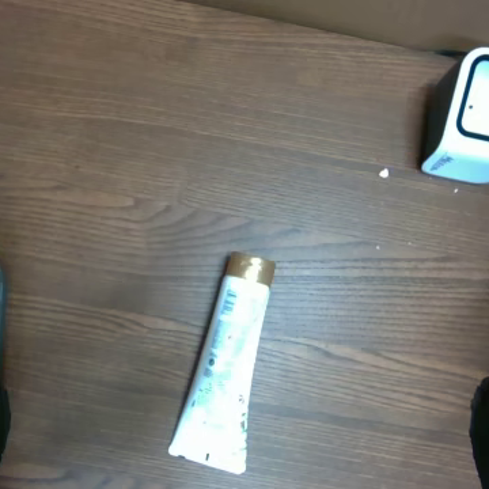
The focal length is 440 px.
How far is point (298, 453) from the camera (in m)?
0.458
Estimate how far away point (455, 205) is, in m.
0.517
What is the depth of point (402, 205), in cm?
51.2
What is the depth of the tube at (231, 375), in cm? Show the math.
True size ≈ 20.9 cm
Endpoints: (205, 463), (266, 261)
Size in pixels = √((266 − 205)² + (463 − 261)²) = 211 px
Depth = focal length × true size / size in pixels = 440 × 20.9 / 211 = 43.6 cm
